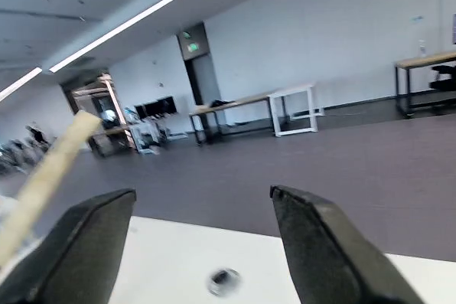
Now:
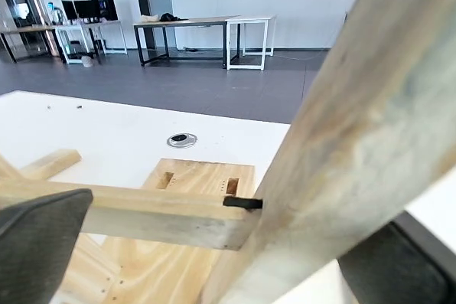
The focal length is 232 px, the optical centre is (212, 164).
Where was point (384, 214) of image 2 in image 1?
out of view
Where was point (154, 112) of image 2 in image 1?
[192, 233]
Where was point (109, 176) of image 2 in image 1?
out of view
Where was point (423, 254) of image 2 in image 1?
on the gripper
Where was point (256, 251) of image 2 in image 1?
out of view
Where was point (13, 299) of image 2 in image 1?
on the gripper
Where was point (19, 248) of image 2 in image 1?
on the gripper
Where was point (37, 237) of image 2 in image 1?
on the gripper
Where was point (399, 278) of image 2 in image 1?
on the gripper
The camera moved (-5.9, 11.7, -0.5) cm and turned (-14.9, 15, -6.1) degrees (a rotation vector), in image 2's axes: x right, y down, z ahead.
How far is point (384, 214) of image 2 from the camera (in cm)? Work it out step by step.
Match in image 1: out of view, so can't triangulate
Estimated depth ≈ 5.6 cm
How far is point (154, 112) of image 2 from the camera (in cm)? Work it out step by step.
Match in image 1: (192, 233)
Lens distortion: small
Corrected for the turn = (192, 233) rotated by (14.9, -15, 6.1) degrees = (126, 167)
Parallax in y = 167 - 112 = 55 px
Pixels from centre = 167 - 164 = 3 px
Depth = (focal length · move down - pixels from centre · move ahead) / parallax = (232 · 11.7 - 3 · (-0.5)) / 55 = (2714.4 - (-1.5)) / 55 = 2715.9 / 55 = 49.4 cm
